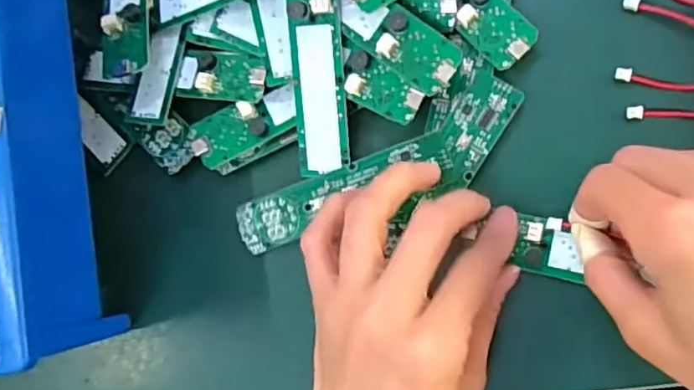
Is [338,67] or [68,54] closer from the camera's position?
[338,67]

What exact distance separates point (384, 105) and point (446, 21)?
2.04 inches

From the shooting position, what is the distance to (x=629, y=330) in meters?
0.215

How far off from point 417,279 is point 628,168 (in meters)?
0.095

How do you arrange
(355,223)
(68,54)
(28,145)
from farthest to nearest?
(68,54) > (28,145) > (355,223)

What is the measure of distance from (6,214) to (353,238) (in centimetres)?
14.1

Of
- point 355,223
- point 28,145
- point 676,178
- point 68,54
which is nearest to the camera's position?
point 676,178

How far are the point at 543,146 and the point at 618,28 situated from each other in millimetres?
67

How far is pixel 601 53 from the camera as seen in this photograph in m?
0.270

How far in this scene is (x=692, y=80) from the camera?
0.258 metres

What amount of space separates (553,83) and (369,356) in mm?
157

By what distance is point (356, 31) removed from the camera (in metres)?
0.280

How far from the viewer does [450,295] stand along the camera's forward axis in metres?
0.238

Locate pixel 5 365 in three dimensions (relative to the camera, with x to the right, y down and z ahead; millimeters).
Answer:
(-135, 68, 249)

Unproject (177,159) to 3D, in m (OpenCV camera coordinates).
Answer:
(-0.089, -0.019, 0.322)

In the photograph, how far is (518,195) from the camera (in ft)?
0.910

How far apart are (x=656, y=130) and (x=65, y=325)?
286mm

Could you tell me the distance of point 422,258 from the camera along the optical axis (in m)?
0.238

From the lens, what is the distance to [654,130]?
0.262 meters

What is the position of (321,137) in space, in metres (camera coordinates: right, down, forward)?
(-0.012, -0.029, 0.295)

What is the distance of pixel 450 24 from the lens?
28.2cm

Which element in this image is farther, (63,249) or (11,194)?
(63,249)

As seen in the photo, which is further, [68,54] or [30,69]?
[68,54]
